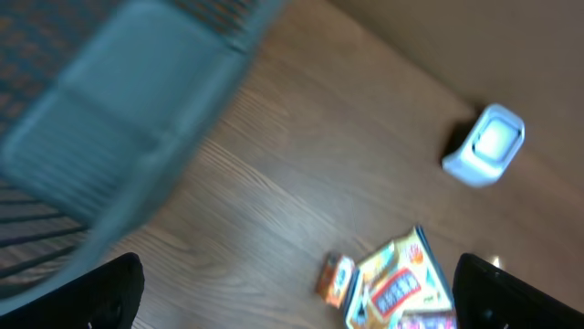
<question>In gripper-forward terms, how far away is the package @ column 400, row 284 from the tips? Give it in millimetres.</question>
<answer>272</answer>
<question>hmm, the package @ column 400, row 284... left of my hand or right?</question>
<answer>right</answer>
